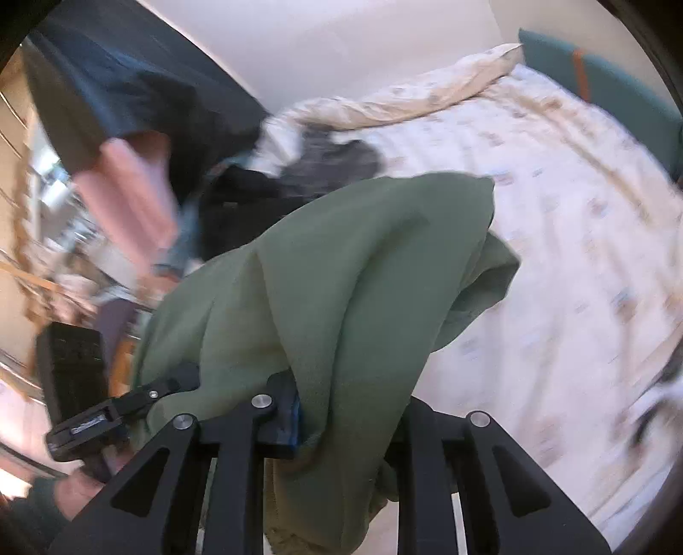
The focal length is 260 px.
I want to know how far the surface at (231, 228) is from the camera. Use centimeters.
roughly 60.6 cm
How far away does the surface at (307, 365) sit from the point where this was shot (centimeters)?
roughly 8.2 cm
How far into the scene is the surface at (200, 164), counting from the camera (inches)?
roughly 33.8 in
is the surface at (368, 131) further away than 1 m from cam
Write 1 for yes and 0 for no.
0
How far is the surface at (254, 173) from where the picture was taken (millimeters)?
roughly 632 mm
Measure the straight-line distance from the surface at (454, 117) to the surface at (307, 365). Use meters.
roughly 0.829 m
